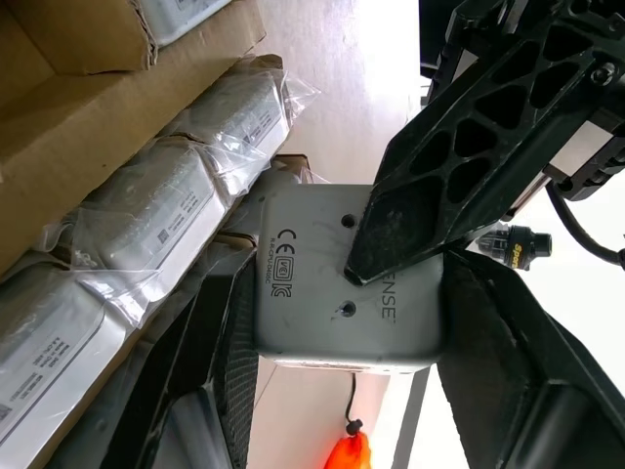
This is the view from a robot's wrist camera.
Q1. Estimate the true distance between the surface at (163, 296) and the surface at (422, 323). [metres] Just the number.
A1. 0.067

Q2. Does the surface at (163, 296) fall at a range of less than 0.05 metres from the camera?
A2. no

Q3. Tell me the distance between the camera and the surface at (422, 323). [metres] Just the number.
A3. 0.082

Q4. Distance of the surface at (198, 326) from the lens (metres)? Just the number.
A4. 0.067

